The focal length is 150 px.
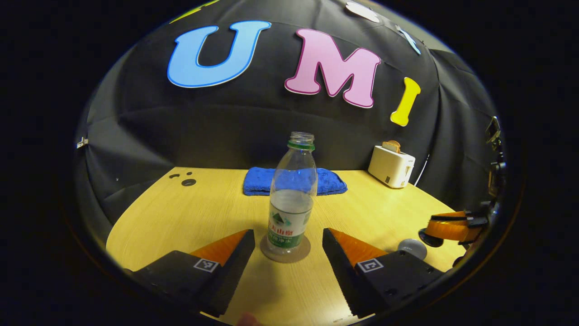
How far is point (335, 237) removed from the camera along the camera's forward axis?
12.0cm

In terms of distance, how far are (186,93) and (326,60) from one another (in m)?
0.458

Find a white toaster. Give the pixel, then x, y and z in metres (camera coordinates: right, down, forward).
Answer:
[391, 166], at (0.439, 0.006, 0.505)

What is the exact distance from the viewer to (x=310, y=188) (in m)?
0.158

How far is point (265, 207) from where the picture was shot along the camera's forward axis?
0.348 m

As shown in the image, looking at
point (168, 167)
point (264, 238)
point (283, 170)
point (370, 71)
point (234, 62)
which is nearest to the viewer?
point (283, 170)

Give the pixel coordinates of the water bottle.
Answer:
[291,199]

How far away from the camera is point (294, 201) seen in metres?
0.156

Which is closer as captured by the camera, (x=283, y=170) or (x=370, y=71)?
(x=283, y=170)

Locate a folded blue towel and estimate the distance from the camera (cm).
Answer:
(260, 181), 41.9 cm

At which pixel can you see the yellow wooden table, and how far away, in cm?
[190, 213], 27.4 cm

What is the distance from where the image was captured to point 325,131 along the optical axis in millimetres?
502

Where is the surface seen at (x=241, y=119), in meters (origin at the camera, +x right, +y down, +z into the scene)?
(-0.147, -0.162, 0.414)

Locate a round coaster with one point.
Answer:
(286, 251)

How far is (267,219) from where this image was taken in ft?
1.009

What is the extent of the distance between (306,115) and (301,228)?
395 millimetres

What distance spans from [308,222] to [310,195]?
0.604 ft

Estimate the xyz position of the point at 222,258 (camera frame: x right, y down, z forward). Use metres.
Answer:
(-0.051, 0.080, 0.080)

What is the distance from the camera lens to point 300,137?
154 millimetres

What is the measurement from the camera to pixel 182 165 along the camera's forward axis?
0.463 meters

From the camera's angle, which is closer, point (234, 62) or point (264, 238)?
point (264, 238)

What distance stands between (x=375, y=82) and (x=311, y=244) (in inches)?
25.35
